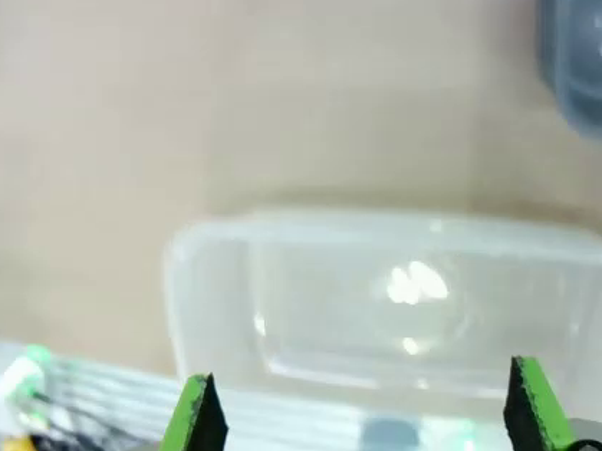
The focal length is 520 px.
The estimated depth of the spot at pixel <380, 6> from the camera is 34.1 centimetres.
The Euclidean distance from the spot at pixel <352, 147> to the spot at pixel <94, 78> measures 22.9 centimetres.
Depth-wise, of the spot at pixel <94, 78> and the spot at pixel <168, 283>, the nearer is the spot at pixel <168, 283>.
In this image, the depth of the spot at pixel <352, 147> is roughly 38.1 centimetres.
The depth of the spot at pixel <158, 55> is 39.4 centimetres.
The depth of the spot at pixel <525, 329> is 39.4 centimetres.
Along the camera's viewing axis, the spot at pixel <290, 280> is 43.2 centimetres out.
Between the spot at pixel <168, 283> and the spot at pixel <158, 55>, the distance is 18.3 centimetres.
